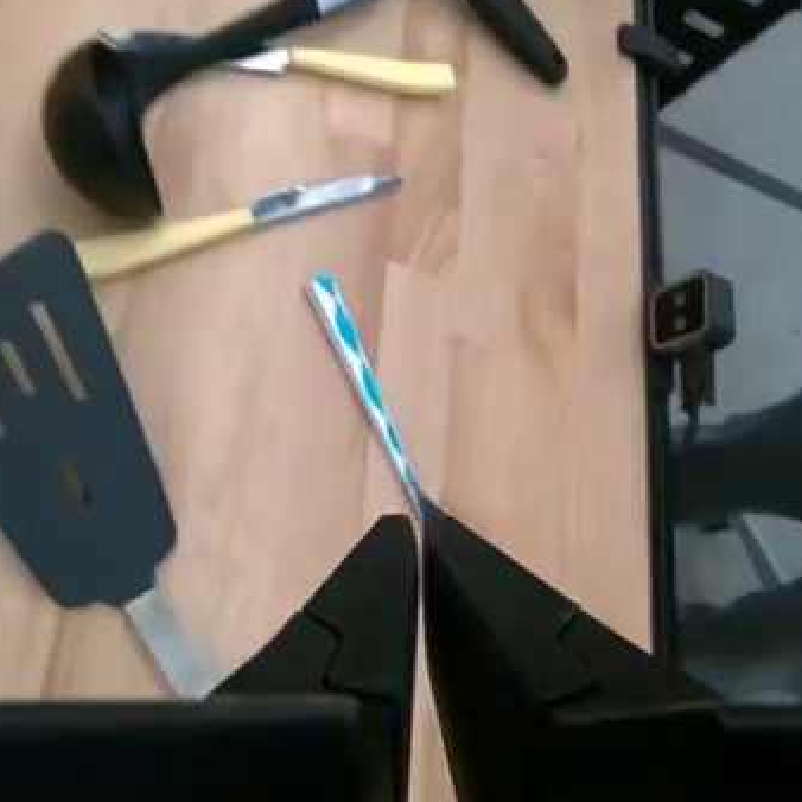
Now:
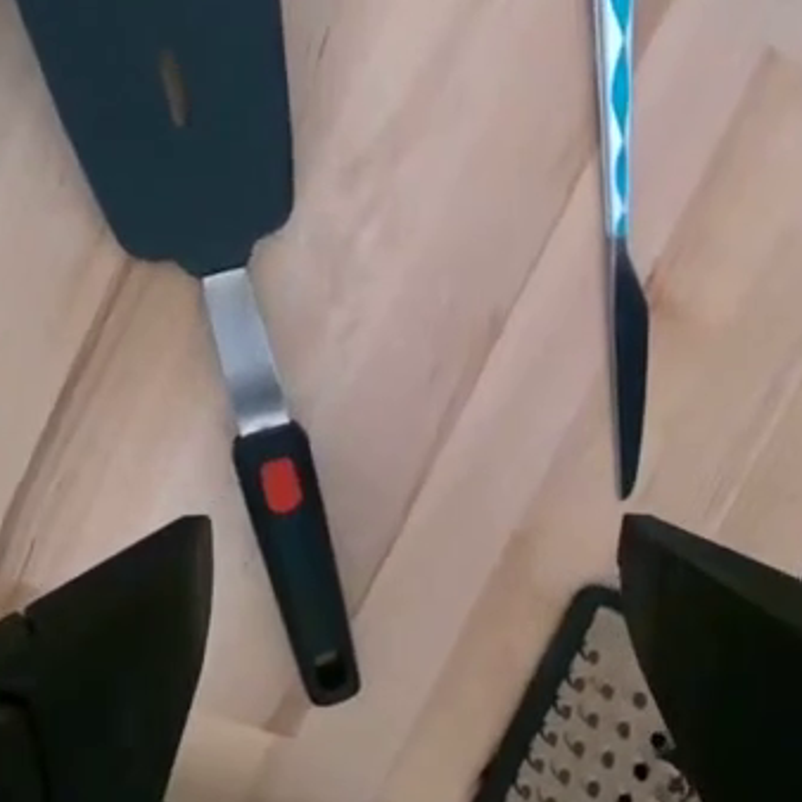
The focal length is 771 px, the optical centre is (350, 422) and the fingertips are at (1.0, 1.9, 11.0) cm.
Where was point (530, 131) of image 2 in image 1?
[323, 434]
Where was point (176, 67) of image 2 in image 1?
[73, 466]
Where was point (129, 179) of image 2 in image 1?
[55, 550]
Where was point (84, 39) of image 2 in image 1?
[7, 465]
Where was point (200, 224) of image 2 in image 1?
[112, 565]
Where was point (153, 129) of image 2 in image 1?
[66, 510]
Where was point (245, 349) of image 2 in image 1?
[172, 647]
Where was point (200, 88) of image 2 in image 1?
[92, 474]
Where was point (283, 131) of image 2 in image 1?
[157, 487]
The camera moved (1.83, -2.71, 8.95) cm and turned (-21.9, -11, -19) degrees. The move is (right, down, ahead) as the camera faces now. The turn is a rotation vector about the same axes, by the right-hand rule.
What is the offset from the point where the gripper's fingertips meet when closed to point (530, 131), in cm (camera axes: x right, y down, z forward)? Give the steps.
In image 1: (323, 434)
Lens distortion: small, but there's too little parallax to triangulate reliably
Depth by eye ≈ 28.3 cm
Right of the camera = (x − centre x) × depth ÷ focal length = (530 − 350) × 28.3 ÷ 771 = 6.6 cm
Down from the camera = (y − centre y) × depth ÷ focal length = (131 − 422) × 28.3 ÷ 771 = -10.7 cm
Offset = (right, down, depth) − fingertips = (6.6, -10.7, 28.3) − (1.0, 1.9, 11.0) = (5.6, -12.6, 17.3) cm
Is that point where the fingertips would close? no
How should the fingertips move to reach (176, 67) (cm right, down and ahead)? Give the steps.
In image 1: (73, 466)
Lens distortion: small
With the camera's turn undone = (73, 466) rotated by (21.9, 11, 19) degrees = (267, 99)
Parallax in x = 267 − 176 = 91 px
Pixels from centre = 267 − 350 = -83 px
Depth = (focal length × move right − pixels from centre × move ahead) ÷ parallax = (771 × 1.83 − (-83) × 8.95) ÷ 91 = (1410.93 − (-742.85)) ÷ 91 = 2153.78 ÷ 91 = 23.7 cm
Right of the camera ≈ -5.4 cm
Down from the camera ≈ -11.0 cm
Offset = (right, down, depth) − fingertips = (-5.4, -11.0, 23.7) − (1.0, 1.9, 11.0) = (-6.4, -12.9, 12.7) cm
Is that point where the fingertips would close? no
